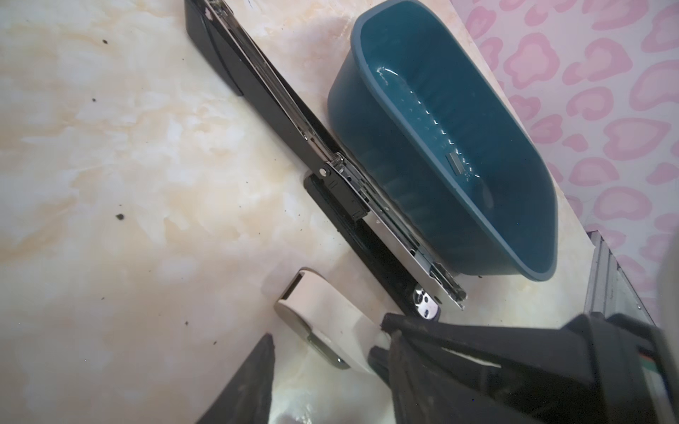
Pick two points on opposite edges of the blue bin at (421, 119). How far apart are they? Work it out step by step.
Physical size ≈ 22.2 cm
Edges: (352, 32), (546, 279)
Size in the image = sqrt((546 - 352)^2 + (279 - 32)^2) = 314 px
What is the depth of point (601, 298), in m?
0.392
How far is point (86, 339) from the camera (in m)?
0.104
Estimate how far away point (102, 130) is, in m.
0.130
